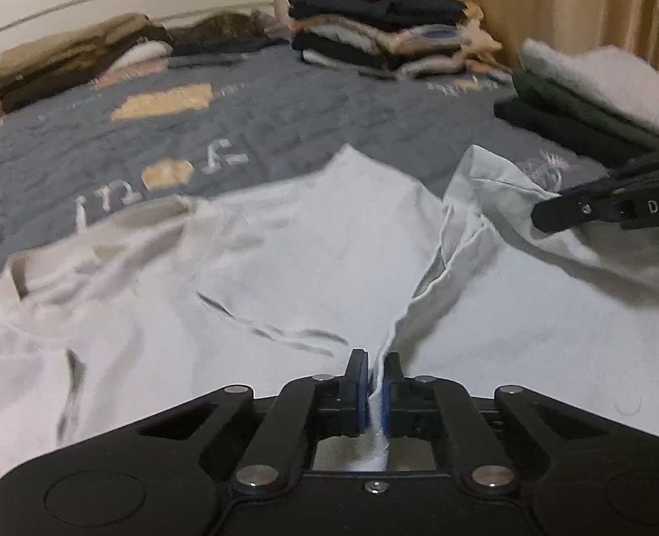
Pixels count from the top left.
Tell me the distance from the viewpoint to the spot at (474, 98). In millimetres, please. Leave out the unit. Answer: 583
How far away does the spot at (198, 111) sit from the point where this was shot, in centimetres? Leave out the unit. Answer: 60.7
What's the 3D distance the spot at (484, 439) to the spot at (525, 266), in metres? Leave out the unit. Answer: 0.158
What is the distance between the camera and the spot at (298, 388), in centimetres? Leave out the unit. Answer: 10.3
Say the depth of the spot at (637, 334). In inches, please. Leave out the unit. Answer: 6.3
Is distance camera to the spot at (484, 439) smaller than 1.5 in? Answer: Nope.
